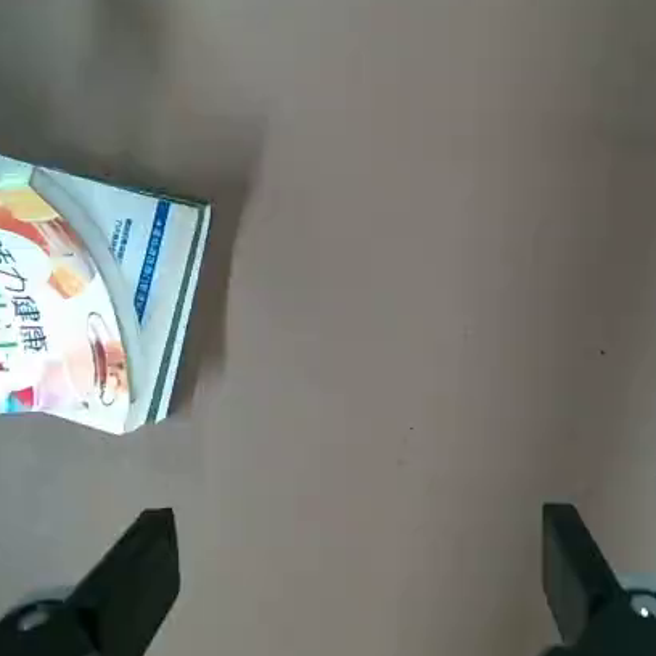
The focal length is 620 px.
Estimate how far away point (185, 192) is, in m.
0.48
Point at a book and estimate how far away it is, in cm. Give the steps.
Pixel: (41, 285)
Edges: (31, 411), (46, 169)
Span in pixels = sqrt((46 - 31)^2 + (411 - 169)^2) = 242 px
Real span: about 17.1 cm
Distance = focal length * real span / span in pixels = 620 * 17.1 / 242 = 43.8 cm
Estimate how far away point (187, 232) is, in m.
0.45
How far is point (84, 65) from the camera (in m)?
0.48
